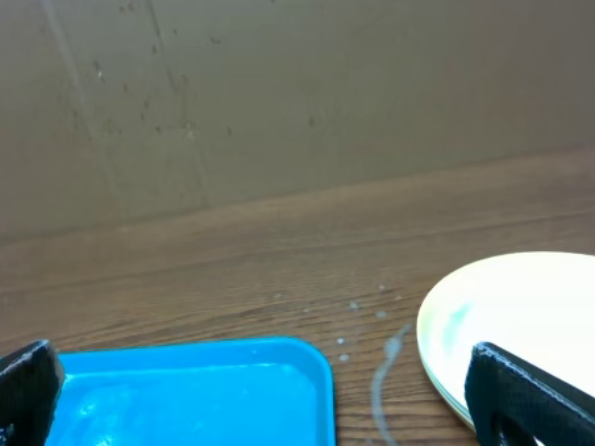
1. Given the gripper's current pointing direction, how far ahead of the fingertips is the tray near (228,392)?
16.3 cm.
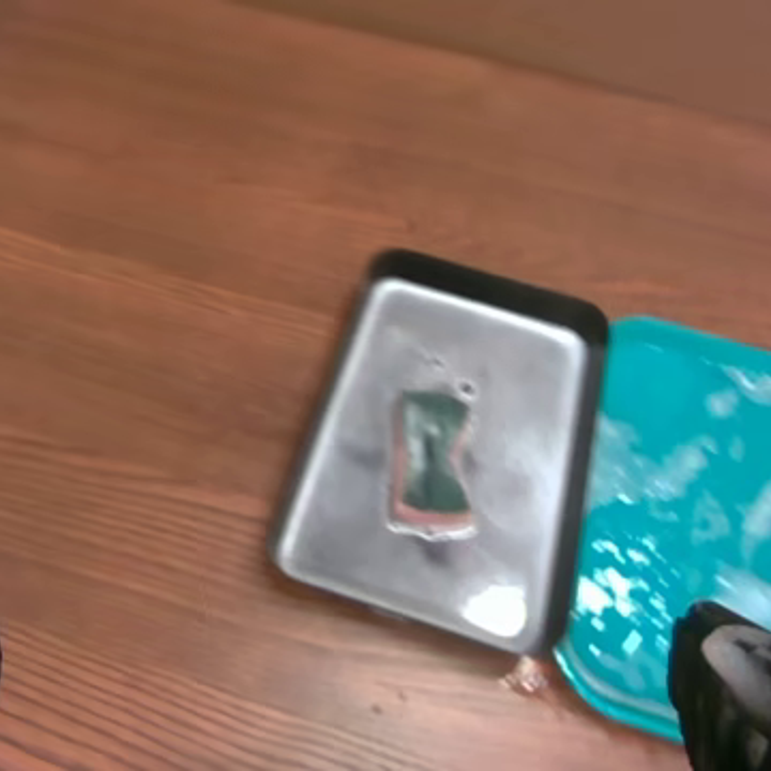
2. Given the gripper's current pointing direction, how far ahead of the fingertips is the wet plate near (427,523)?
30.1 cm.
